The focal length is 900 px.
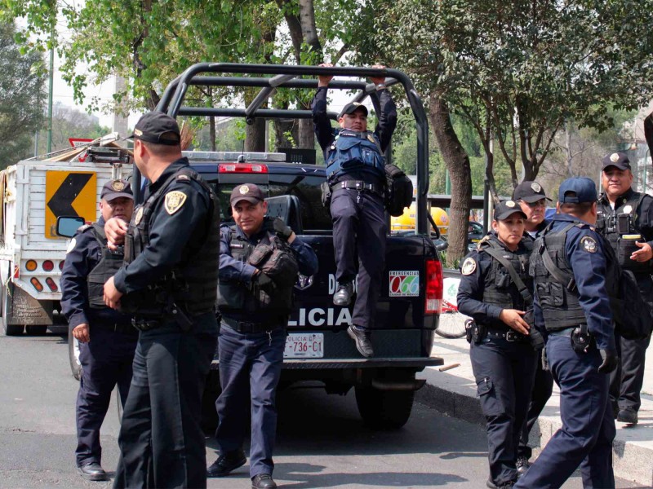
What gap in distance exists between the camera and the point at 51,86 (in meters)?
37.6

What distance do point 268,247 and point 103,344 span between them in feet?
3.95

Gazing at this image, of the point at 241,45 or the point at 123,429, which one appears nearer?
the point at 123,429

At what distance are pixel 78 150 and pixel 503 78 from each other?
713 centimetres

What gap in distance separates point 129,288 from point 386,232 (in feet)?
9.50

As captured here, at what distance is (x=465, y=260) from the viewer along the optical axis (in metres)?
5.75

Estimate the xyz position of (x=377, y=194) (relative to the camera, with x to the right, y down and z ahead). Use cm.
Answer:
(36, -36, 644)

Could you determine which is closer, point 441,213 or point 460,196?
point 460,196

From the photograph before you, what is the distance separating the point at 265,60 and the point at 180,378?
14.3m

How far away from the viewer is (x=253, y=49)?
18156mm

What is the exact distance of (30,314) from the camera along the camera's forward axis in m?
12.4

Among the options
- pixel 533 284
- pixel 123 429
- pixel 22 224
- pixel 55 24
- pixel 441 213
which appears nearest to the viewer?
pixel 123 429

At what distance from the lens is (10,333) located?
1300 cm

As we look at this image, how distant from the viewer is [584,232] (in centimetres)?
475

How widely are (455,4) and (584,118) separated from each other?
340cm

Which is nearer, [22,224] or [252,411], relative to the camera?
[252,411]

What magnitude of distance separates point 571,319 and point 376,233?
1.83 metres

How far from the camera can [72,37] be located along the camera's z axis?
1046 inches

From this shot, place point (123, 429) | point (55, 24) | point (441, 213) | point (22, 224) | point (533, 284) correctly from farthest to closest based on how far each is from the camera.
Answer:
point (441, 213) → point (55, 24) → point (22, 224) → point (533, 284) → point (123, 429)

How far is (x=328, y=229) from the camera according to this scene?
24.1 feet

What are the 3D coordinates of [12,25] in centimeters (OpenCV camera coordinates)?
(-1910, -1333, 5497)

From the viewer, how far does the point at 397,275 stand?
21.3 feet

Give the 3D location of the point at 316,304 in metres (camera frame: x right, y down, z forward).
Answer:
(-0.07, 0.42, 6.34)
